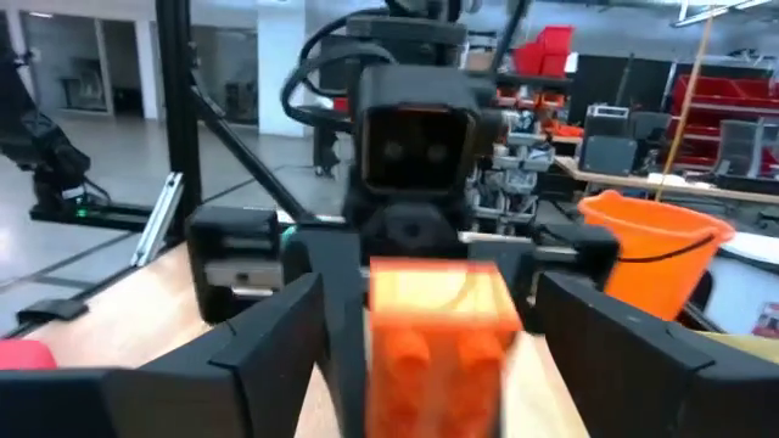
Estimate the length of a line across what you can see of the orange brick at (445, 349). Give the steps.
True size ≈ 3.2 cm
Endpoints: (373, 348), (507, 350)
Apparent size = √((507 - 373)² + (350 - 348)²) = 134 px
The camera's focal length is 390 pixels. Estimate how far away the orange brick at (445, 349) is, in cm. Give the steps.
Depth = focal length × true size / apparent size = 390 × 3.2 / 134 = 9.3 cm
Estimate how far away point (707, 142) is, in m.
3.509
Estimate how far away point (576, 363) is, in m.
0.085
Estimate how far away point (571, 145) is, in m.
2.381
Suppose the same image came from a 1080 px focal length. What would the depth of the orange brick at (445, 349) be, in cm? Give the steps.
Depth = focal length × true size / apparent size = 1080 × 3.2 / 134 = 25.8 cm
